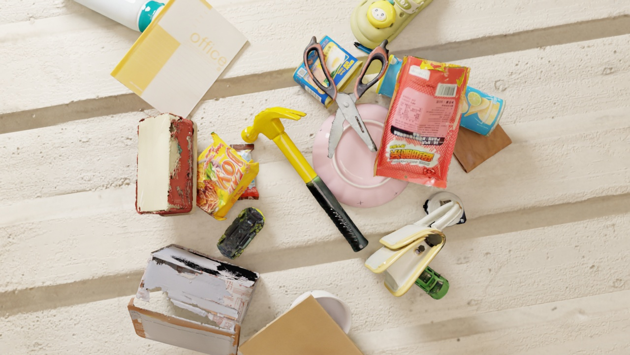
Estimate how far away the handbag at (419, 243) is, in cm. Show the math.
Opposite edges: (455, 201), (386, 288)
True size parallel to the image plane: about 18.4 cm
Size in pixels = sqrt((455 - 386)^2 + (288 - 201)^2) = 111 px
Focal length: about 450 px
Depth = focal length * true size / size in pixels = 450 * 18.4 / 111 = 74.6 cm
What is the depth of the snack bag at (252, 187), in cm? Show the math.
Opposite edges: (242, 143), (247, 199)
True size parallel to the image plane: about 10.1 cm
Size in pixels = sqrt((247 - 242)^2 + (199 - 143)^2) = 56 px
Depth = focal length * true size / size in pixels = 450 * 10.1 / 56 = 81.2 cm
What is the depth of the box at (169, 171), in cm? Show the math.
Opposite edges: (167, 113), (164, 216)
True size parallel to the image plane: about 17.4 cm
Size in pixels = sqrt((167 - 164)^2 + (216 - 113)^2) = 103 px
Depth = focal length * true size / size in pixels = 450 * 17.4 / 103 = 76.0 cm
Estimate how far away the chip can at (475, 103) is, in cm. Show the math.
Opposite edges: (385, 73), (499, 120)
True size parallel to the image plane: about 21.6 cm
Size in pixels = sqrt((499 - 385)^2 + (120 - 73)^2) = 123 px
Depth = focal length * true size / size in pixels = 450 * 21.6 / 123 = 79.0 cm
